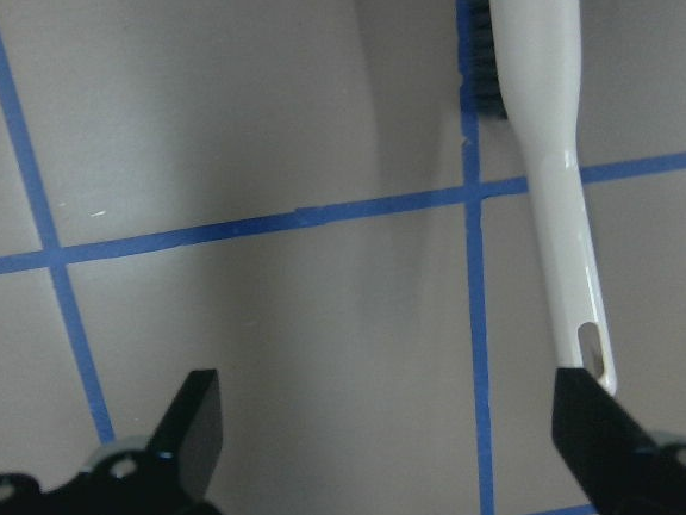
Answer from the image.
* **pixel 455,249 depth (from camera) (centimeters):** 33.1
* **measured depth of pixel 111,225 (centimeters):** 31.1
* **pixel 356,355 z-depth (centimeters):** 34.9
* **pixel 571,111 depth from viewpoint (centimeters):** 25.0
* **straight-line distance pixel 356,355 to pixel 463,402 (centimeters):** 8.0
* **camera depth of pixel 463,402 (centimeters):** 36.6
